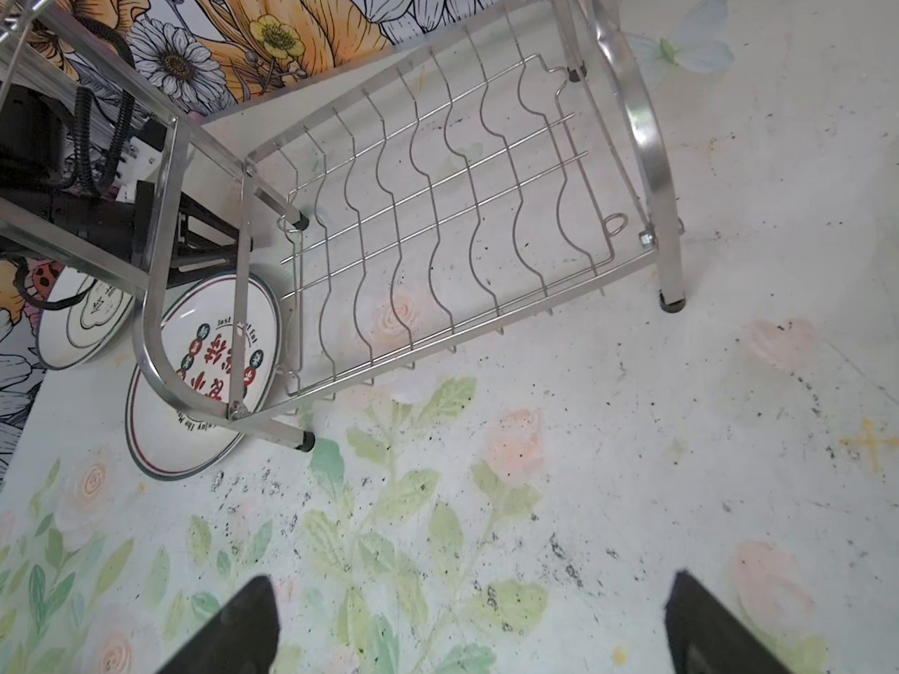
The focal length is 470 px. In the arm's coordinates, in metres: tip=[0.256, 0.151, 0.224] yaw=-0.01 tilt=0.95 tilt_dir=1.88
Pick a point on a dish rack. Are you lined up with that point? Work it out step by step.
Dish rack: at (452, 148)
Going straight down, the gripper lands at: (621, 566)
Gap right in the picture ≈ -0.115 m
Gap up in the picture ≈ 0.332 m
Picture right, in the arm's axes = (cos(yaw), sin(yaw)) = (cos(-0.01), sin(-0.01)) = (1.000, -0.010)
Picture up, in the arm's axes = (-sin(yaw), cos(yaw)) = (0.010, 1.000)
Move = gap right × picture right + gap up × picture up = -0.115 × (1.000, -0.010) + 0.332 × (0.010, 1.000) = (-0.112, 0.333) m
Target = tip + move = (0.256, 0.151) + (-0.112, 0.333) = (0.144, 0.484) m
Distance to move = √((-0.112)² + 0.333²) = 0.351 m
Lined up (within 0.02 m)? 0.351 ≥ 0.02, so no
